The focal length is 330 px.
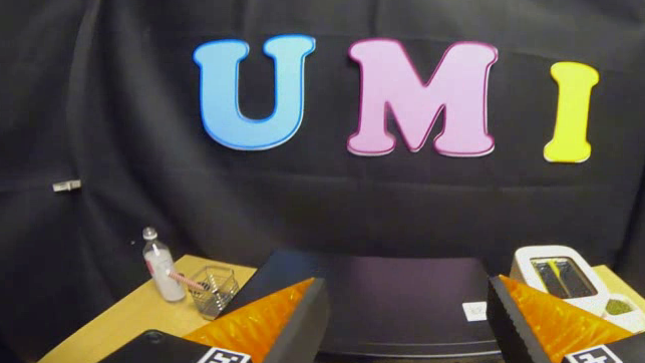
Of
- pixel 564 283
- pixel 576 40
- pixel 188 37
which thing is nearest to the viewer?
pixel 564 283

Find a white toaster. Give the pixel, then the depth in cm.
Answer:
(562, 276), 39.2 cm

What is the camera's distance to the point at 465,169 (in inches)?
29.16

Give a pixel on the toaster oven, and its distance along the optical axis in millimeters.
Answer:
(398, 346), 286 millimeters

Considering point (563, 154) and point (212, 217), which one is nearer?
point (563, 154)

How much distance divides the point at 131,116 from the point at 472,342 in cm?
98.5

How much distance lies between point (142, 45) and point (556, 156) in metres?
1.240

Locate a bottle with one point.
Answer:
(162,266)

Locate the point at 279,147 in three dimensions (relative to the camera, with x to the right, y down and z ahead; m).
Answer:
(-0.110, -0.093, 0.820)

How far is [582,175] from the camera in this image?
2.244 feet

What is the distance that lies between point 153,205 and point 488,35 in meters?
1.064

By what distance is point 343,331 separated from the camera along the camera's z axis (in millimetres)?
319

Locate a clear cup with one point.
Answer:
(215, 291)

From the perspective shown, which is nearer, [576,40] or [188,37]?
[576,40]

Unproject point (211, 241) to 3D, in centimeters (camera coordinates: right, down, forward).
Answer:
(-32.8, 19.8, 90.0)

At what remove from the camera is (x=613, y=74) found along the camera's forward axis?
1.953 ft

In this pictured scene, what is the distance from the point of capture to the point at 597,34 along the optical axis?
581 millimetres

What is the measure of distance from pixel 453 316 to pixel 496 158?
0.546m

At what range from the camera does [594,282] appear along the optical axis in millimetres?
338

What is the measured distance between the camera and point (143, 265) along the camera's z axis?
884mm

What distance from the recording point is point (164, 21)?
791 millimetres
